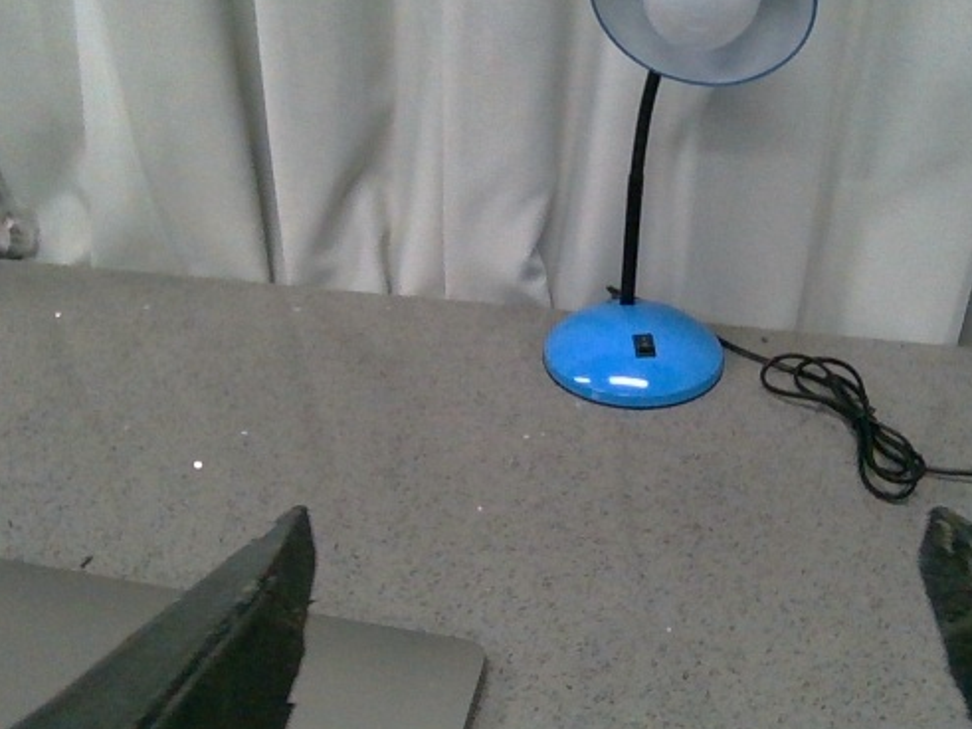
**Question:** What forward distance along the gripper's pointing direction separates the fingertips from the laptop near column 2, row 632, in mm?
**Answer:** 190

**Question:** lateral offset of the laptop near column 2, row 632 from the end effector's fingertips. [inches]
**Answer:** left by 11

